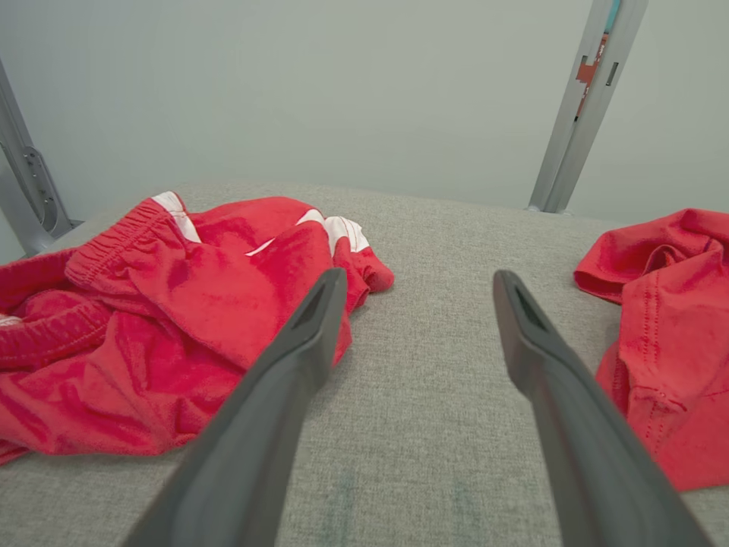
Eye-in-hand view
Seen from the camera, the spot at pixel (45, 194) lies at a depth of 78.8cm.
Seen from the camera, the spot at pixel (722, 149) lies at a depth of 54.9cm.
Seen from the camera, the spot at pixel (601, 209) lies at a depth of 65.0cm.
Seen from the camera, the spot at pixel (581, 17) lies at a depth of 48.6cm.
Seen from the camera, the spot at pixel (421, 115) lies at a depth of 60.3cm.
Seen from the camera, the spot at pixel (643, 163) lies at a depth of 58.8cm.
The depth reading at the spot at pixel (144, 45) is 60.7cm.
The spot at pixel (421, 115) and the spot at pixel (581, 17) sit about 27.2cm from each other.
